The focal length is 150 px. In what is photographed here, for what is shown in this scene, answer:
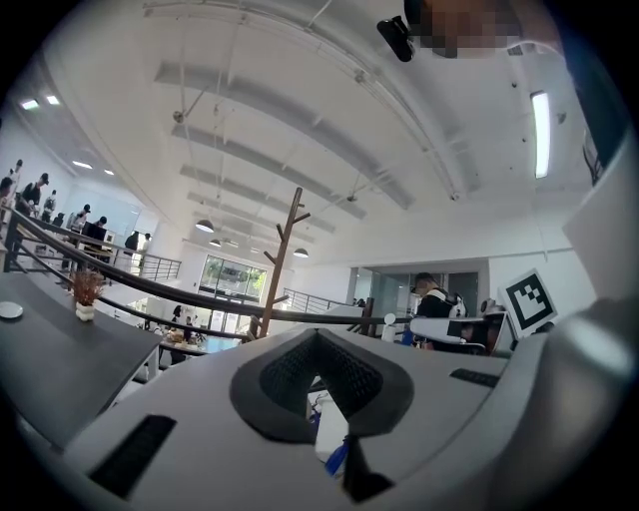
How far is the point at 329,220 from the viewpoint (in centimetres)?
508.2

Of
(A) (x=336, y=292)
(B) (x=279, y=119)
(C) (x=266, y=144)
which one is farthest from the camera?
(A) (x=336, y=292)

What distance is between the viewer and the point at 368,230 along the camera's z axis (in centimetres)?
446.5

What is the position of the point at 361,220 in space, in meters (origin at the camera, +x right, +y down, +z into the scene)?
(1.372, -1.103, 4.593)

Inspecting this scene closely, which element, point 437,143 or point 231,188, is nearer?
point 437,143

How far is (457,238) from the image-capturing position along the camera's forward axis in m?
2.538

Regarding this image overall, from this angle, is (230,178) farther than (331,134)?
Yes

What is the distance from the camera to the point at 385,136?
1.957 m

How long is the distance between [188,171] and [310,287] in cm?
593.6

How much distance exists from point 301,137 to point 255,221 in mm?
3998

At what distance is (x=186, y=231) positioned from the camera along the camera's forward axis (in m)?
5.330

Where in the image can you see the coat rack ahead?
[277, 260]

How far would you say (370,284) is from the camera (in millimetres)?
5044

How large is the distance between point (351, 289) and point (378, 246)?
68.06 inches

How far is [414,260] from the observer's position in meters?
3.180

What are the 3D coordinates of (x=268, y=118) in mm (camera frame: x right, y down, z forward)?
(-802, -2178, 1837)

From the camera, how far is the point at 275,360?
62 mm

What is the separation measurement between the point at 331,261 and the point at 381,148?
3.804 m
